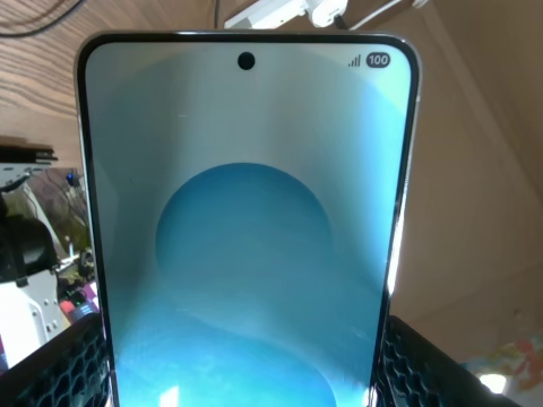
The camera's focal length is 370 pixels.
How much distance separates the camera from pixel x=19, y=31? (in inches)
Roughly 11.1 inches.
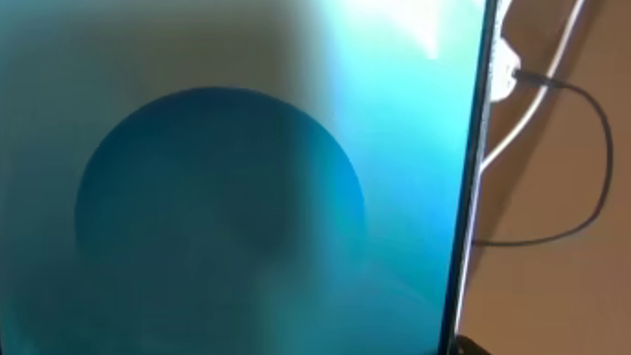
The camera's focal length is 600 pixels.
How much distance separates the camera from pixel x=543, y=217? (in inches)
Roughly 34.4 inches.
